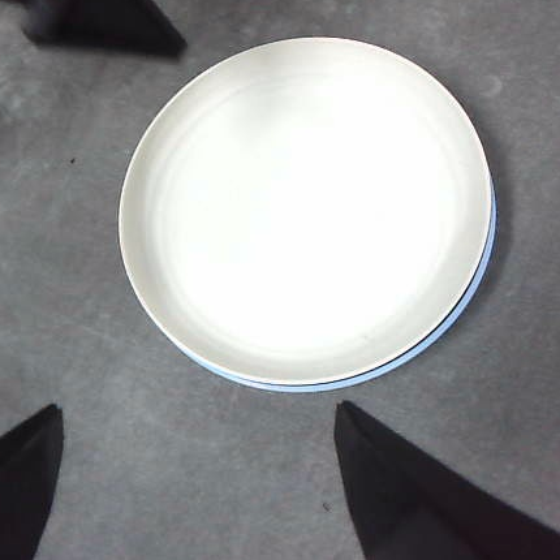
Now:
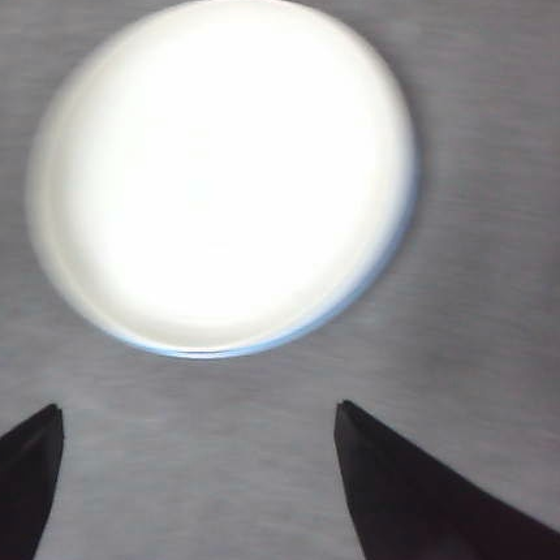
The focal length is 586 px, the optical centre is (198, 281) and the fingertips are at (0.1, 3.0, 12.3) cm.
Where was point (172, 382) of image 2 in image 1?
[228, 407]
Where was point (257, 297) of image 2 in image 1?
[324, 335]
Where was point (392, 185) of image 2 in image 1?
[472, 240]
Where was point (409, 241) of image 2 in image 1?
[485, 298]
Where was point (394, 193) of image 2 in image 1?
[474, 248]
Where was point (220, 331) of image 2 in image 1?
[282, 364]
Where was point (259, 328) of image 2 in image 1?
[322, 366]
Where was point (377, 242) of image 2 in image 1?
[453, 295]
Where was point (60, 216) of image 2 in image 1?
[140, 230]
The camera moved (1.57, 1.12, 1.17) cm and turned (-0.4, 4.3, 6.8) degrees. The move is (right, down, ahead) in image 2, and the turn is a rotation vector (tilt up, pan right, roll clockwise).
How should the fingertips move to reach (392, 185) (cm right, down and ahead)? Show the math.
In image 1: (472, 240)
Lens distortion: small
With the camera's turn undone = (472, 240) rotated by (0.4, -4.3, -6.8) degrees = (414, 209)
Disparity in y = 209 - 185 = 24 px
Pixels from centre = 209 - 281 = -72 px
Depth = (focal length * move down - pixels from centre * move ahead) / disparity = (586 * 1.12 - (-72) * 1.17) / 24 = (656.32 - (-84.24)) / 24 = 740.56 / 24 = 30.9 cm
Right of the camera = (x - centre x) * depth / focal length = (392 - 198) * 30.9 / 586 = 10.2 cm
Down from the camera = (y - centre y) * depth / focal length = (185 - 281) * 30.9 / 586 = -5.1 cm
Offset = (right, down, depth) - fingertips = (10.2, -5.1, 30.9) - (0.1, 3.0, 12.3) = (10.1, -8.1, 18.6) cm
Between the fingers? no
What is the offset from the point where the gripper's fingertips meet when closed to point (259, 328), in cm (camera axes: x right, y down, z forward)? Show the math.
In image 1: (322, 366)
Lens distortion: small
With the camera's turn undone = (322, 366) rotated by (0.4, -4.3, -6.8) degrees = (285, 348)
Disparity in x = 285 - 259 = 26 px
Pixels from centre = 285 - 198 = 87 px
Depth = (focal length * move right - pixels from centre * move ahead) / disparity = (586 * 1.57 - 87 * 1.17) / 26 = (920.02 - 101.79) / 26 = 818.23 / 26 = 31.5 cm
Right of the camera = (x - centre x) * depth / focal length = (259 - 198) * 31.5 / 586 = 3.3 cm
Down from the camera = (y - centre y) * depth / focal length = (328 - 281) * 31.5 / 586 = 2.5 cm
Offset = (right, down, depth) - fingertips = (3.3, 2.5, 31.5) - (0.1, 3.0, 12.3) = (3.2, -0.5, 19.2) cm
Between the fingers? no
